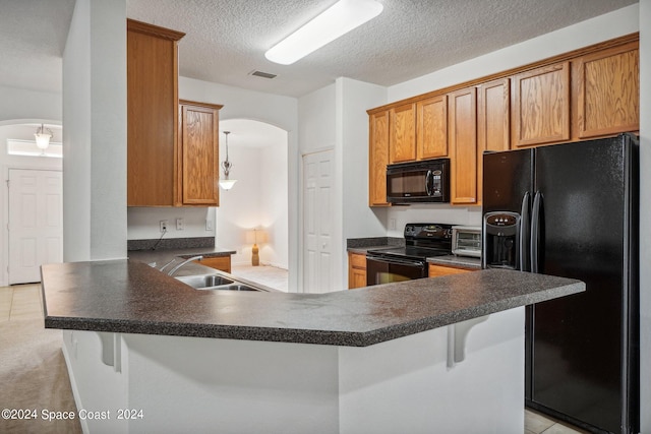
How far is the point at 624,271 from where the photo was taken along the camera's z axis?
2160 millimetres

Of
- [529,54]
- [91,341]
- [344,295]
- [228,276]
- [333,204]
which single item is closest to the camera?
[344,295]

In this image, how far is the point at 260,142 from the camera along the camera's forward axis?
8438mm

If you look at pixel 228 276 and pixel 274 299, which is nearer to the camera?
pixel 274 299

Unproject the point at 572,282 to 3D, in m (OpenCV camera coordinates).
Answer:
(0.91, 0.24, 1.51)

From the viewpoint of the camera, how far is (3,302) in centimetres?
546

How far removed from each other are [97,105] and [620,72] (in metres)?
3.04

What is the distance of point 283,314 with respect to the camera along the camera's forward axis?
1.06 meters

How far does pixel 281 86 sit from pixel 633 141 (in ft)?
10.7

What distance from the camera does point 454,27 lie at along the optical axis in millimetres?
2992

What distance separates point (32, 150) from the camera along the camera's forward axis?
670cm

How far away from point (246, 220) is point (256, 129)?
2.64 m

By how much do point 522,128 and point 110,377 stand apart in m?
3.03

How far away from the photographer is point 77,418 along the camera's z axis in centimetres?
243

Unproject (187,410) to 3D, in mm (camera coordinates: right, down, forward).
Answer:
(-397, 556, 1178)

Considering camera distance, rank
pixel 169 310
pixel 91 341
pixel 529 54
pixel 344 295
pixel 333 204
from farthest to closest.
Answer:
1. pixel 333 204
2. pixel 529 54
3. pixel 91 341
4. pixel 344 295
5. pixel 169 310

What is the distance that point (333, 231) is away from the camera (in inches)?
171

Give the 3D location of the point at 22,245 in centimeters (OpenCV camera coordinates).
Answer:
(-488, 46, 659)

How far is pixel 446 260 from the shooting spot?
10.6 feet

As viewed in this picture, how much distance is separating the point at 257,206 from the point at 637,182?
7692mm

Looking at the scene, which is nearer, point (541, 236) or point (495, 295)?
point (495, 295)

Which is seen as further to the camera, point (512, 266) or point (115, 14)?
point (512, 266)

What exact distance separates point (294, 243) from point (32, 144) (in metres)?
4.98
